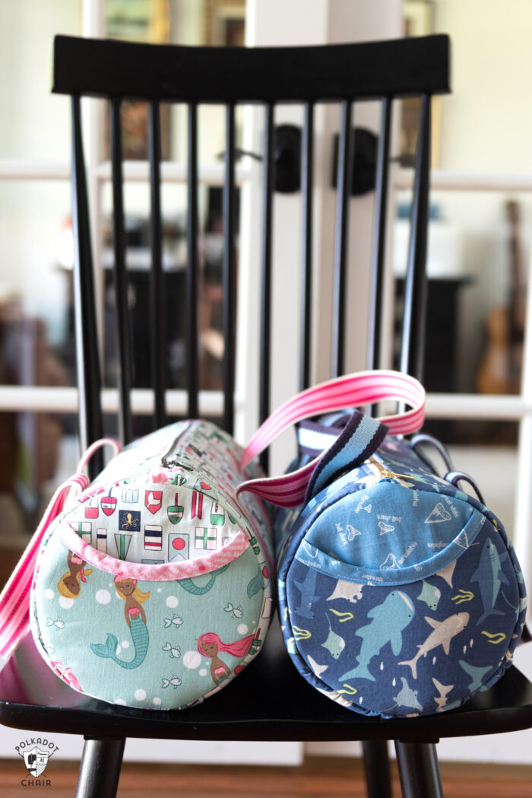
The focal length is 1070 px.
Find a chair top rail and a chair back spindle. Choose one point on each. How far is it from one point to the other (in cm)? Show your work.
Chair top rail: at (253, 69), depth ≈ 120.4 cm
Chair back spindle: at (84, 298), depth ≈ 117.6 cm
Gap across the image ≈ 31.8 cm
Depth gap = 120.4 - 117.6 = 2.8 cm
Straight-line distance = sqrt(gap across the image^2 + depth gap^2) = sqrt(31.8^2 + 2.8^2) = 31.9 cm
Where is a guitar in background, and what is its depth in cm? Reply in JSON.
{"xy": [505, 324], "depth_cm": 470.7}
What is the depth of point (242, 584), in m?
0.83
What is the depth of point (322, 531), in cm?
82.0
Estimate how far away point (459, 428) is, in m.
4.56
